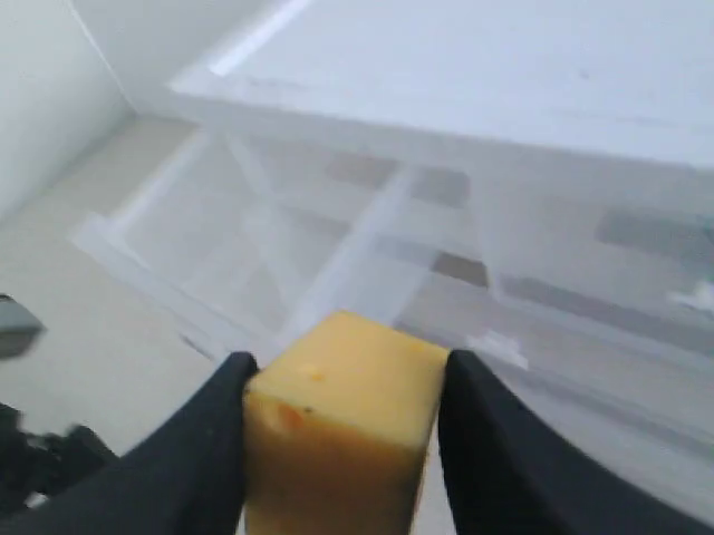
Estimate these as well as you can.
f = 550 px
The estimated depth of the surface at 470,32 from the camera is 25.8 centimeters.
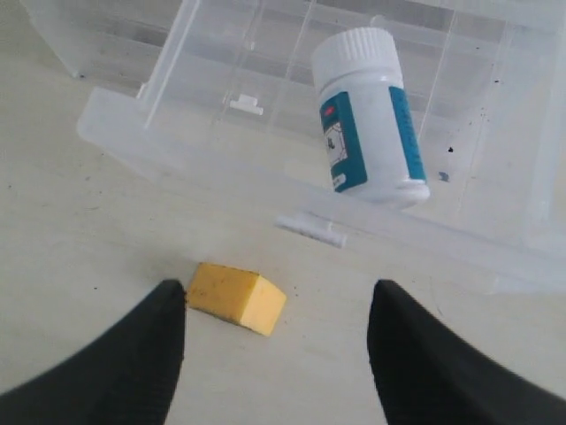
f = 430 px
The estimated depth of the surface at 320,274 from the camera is 33.1 centimeters.
